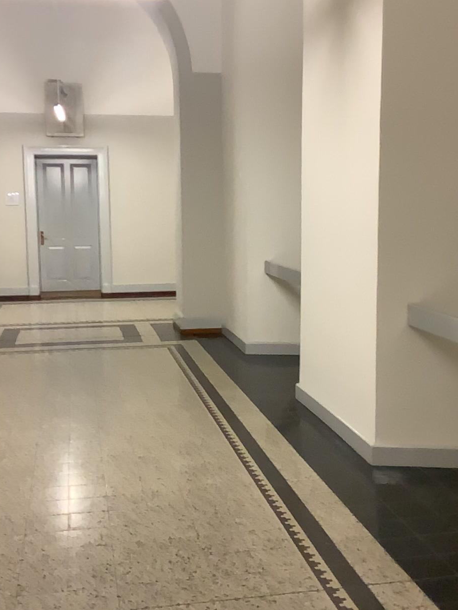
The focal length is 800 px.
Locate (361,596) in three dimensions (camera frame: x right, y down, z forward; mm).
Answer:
(519, 1141, 3155)

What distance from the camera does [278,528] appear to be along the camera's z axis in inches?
151

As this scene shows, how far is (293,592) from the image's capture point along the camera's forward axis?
3197mm

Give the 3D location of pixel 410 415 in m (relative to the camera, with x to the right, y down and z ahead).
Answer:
(1.07, 0.65, 4.73)

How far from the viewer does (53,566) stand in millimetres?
3423

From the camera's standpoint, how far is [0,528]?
3.81 m

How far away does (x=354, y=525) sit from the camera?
3845mm

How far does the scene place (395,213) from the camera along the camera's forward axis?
4.57 m

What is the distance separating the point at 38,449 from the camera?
16.2ft

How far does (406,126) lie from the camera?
4.48m

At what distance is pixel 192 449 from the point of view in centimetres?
496
